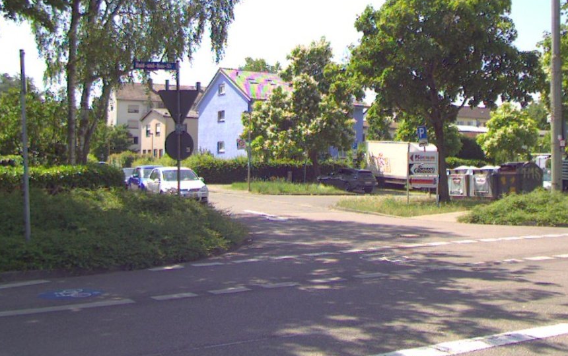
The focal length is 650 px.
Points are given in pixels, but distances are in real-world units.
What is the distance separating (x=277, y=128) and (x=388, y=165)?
8244 mm

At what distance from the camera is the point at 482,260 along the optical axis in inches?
382

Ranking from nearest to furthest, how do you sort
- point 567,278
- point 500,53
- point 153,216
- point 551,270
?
1. point 567,278
2. point 551,270
3. point 153,216
4. point 500,53

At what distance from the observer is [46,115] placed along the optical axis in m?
22.4

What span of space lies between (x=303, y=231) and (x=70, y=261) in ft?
20.4

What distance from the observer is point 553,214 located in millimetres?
17857

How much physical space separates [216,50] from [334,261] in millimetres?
11533

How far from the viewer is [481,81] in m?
27.2

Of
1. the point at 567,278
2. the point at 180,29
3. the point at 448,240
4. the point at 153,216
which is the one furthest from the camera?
the point at 180,29

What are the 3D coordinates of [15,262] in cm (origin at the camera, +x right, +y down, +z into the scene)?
(-362, 109, 882)

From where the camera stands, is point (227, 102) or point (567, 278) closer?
point (567, 278)

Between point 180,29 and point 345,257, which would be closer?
point 345,257

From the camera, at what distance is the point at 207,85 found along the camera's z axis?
63.9 m

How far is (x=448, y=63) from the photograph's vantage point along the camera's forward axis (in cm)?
2632

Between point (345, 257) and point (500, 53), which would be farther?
point (500, 53)

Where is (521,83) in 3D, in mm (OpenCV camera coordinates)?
(10132, -3873, 27615)

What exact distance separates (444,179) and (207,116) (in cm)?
3616

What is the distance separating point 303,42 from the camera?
140 ft

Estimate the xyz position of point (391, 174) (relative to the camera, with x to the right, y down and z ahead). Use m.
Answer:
(7.40, -0.26, 44.70)

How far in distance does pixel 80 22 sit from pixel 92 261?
903 centimetres

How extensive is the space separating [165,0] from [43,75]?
6750 mm

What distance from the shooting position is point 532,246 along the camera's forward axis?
11.3 metres

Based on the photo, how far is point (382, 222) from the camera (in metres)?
16.4
